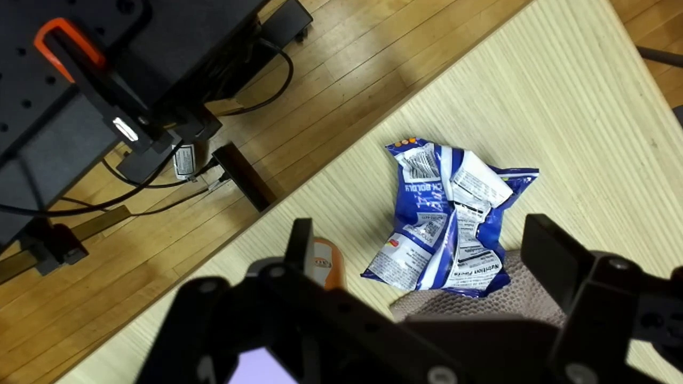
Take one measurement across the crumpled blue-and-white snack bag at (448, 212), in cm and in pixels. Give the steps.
Real span ≈ 11.4 cm
Edge pixels: (429, 289), (465, 149)
Apparent span = √((465 − 429)² + (289 − 149)²) = 145 px
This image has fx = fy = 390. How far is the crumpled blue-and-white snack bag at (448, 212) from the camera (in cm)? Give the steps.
Depth = focal length × real span ÷ apparent span = 390 × 11.4 ÷ 145 = 30.7 cm
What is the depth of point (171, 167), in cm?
104.6
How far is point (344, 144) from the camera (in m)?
1.076
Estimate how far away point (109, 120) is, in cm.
25.4
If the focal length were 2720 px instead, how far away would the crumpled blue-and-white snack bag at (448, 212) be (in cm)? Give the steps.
Depth = focal length × real span ÷ apparent span = 2720 × 11.4 ÷ 145 = 213.8 cm
